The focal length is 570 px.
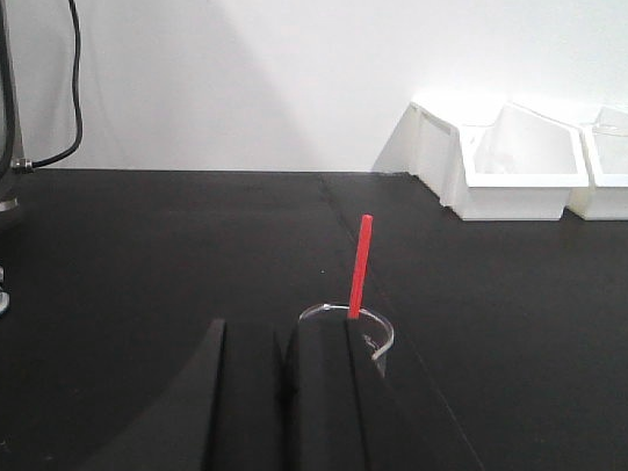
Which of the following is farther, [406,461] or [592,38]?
[592,38]

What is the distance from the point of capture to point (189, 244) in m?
0.611

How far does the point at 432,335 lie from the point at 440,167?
355mm

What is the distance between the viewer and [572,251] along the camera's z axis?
663 mm

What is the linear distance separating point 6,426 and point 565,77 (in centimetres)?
87.1

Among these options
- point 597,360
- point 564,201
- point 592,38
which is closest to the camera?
point 597,360

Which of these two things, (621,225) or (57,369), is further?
(621,225)

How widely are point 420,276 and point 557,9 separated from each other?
523 mm

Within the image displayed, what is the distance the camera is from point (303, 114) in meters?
0.848

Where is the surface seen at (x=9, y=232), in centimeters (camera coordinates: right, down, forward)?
(-32.8, -0.3, 60.8)

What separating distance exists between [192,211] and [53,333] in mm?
281

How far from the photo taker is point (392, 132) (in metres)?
0.884

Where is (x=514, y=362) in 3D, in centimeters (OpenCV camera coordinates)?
(15.5, 9.8, 45.9)

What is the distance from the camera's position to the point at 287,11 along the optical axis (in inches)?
30.91

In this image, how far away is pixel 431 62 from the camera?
2.786 ft

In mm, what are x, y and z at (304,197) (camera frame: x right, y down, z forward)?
(-12, -51, 768)

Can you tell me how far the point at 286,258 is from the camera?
1.962ft

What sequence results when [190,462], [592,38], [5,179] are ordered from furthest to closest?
[592,38]
[5,179]
[190,462]

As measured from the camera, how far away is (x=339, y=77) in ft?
2.739

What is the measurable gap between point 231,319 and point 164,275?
10.1 cm

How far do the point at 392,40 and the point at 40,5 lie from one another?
483mm

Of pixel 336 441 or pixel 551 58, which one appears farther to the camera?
pixel 551 58

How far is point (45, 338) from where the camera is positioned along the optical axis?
0.436 meters
